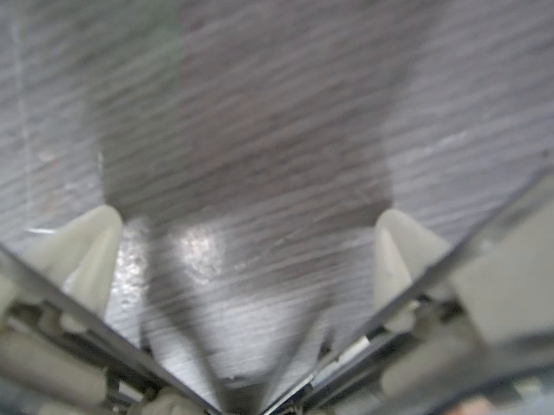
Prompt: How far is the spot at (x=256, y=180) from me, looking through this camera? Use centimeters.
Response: 6.2

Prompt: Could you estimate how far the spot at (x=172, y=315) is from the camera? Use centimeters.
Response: 8.0

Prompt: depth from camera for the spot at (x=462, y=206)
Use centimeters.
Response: 7.4

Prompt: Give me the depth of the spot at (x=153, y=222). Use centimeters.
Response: 6.3

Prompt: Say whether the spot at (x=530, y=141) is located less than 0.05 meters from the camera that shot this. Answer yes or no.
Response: no

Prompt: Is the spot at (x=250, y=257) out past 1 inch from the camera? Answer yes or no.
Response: yes

